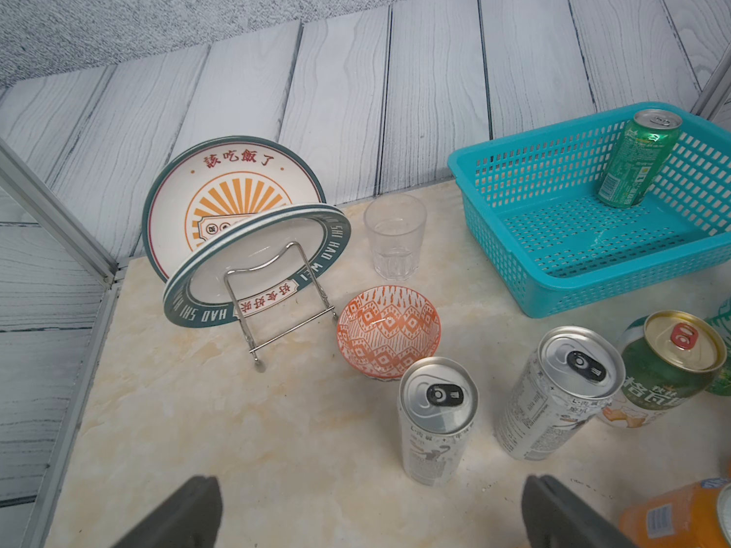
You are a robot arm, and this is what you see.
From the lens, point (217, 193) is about 35 cm away.
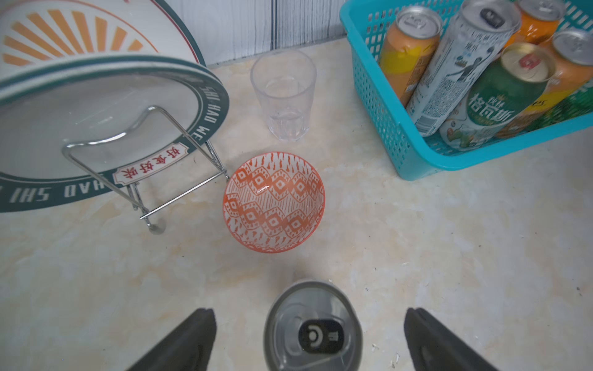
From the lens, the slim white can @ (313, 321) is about 11 cm away.
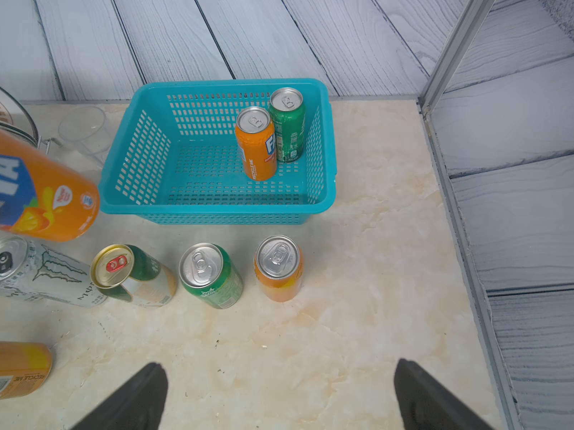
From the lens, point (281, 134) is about 44 cm away.
